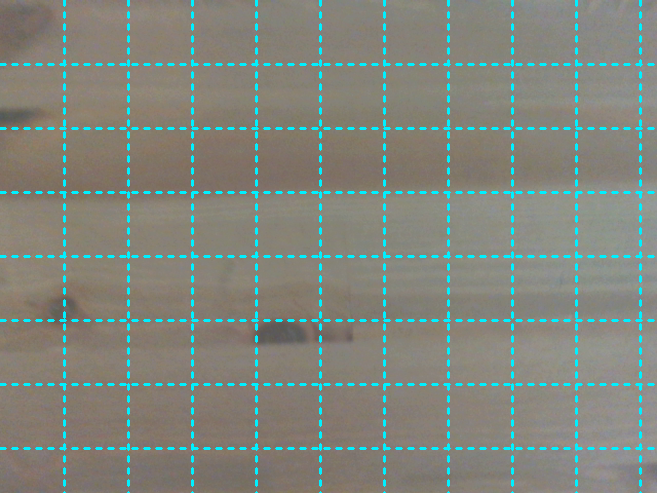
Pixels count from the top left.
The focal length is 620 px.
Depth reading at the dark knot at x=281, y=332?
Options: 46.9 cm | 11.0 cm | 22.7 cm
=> 22.7 cm
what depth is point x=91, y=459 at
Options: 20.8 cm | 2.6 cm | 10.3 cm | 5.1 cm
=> 20.8 cm
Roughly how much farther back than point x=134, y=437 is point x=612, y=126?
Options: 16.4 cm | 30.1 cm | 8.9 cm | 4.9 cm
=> 4.9 cm
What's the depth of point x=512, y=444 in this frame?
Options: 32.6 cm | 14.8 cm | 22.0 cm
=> 22.0 cm
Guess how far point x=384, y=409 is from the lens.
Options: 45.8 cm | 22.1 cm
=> 22.1 cm
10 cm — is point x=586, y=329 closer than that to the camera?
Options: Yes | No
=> No
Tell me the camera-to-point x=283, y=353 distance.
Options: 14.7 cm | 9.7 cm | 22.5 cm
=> 22.5 cm
